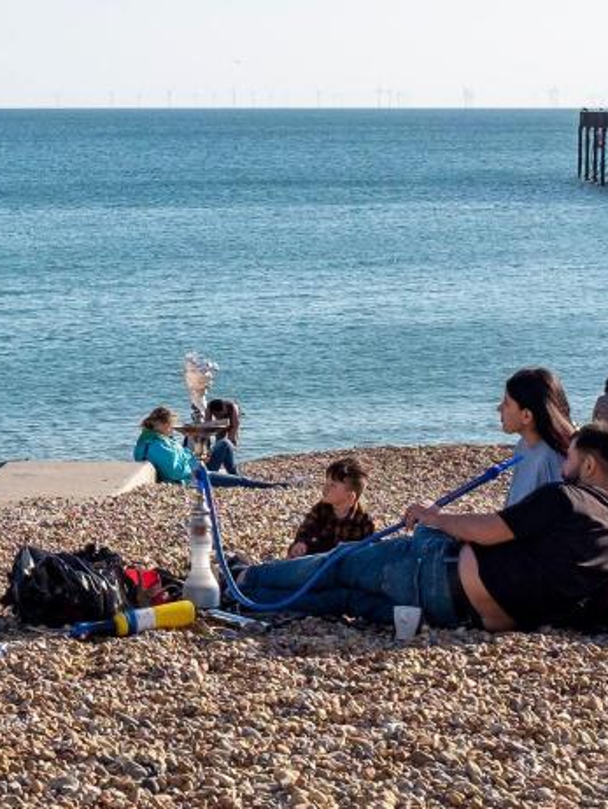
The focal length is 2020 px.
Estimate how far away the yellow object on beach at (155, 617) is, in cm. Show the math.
Endpoints: (113, 627), (197, 611)
True size ≈ 30.8 cm
Size in the image = √((197 - 113)² + (627 - 611)²) = 86 px
Distance = focal length × true size / size in the image = 2020 × 30.8 / 86 = 723.4 cm
